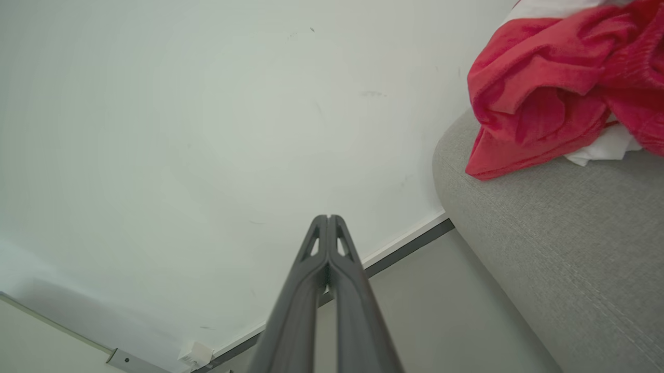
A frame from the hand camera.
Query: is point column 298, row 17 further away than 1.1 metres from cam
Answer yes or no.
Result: no
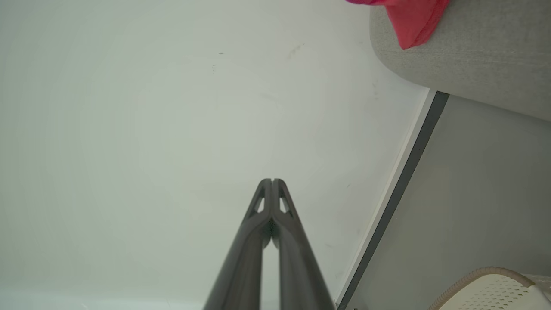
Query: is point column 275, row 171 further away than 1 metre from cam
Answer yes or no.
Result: no
